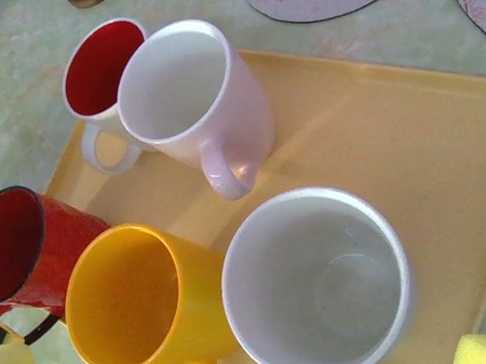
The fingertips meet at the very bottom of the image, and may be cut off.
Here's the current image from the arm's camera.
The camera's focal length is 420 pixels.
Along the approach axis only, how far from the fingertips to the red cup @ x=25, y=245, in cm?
21.5 centimetres
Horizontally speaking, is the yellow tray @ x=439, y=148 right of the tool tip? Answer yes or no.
yes
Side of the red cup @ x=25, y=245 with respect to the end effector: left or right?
left
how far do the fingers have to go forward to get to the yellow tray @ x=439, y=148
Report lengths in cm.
18.7 centimetres
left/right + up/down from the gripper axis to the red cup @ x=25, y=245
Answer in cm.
left: 16.9 centimetres and down: 10.3 centimetres
